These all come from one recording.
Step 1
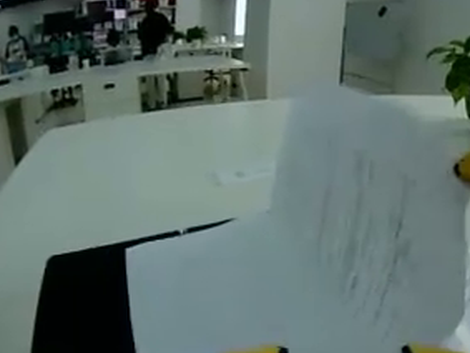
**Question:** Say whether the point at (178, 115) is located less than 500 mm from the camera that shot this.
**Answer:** no

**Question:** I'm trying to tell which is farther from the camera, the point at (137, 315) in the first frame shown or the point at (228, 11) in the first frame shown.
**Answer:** That would be the point at (228, 11) in the first frame shown.

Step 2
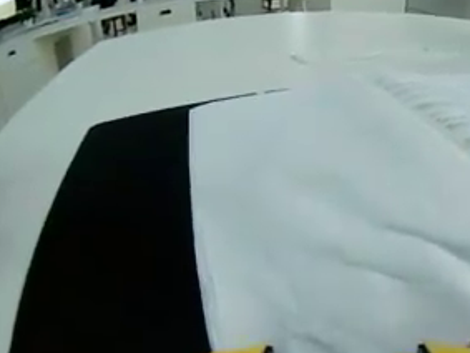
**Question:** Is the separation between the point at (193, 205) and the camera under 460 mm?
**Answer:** yes

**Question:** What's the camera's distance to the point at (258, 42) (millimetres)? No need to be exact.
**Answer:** The camera is 599 mm from the point at (258, 42).

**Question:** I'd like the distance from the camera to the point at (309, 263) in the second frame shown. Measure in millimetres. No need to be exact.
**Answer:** About 156 mm from the camera.

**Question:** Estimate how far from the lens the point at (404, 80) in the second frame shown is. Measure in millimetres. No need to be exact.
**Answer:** 336 mm or so.

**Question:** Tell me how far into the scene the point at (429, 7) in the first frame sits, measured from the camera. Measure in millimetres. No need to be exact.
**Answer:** The point at (429, 7) in the first frame sits about 2550 mm away.

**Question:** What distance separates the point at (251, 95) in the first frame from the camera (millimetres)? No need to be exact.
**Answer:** The camera is 3178 mm from the point at (251, 95) in the first frame.

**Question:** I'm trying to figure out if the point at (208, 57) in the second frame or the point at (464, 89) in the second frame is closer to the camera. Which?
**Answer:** The point at (464, 89) in the second frame.

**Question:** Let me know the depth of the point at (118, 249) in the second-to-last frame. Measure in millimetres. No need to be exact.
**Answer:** Its depth is about 410 mm.

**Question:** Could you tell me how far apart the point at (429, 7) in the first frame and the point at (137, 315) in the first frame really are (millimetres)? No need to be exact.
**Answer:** The distance is about 3318 mm.

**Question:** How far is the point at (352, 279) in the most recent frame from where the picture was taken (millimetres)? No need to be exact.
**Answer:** About 144 mm from the camera.

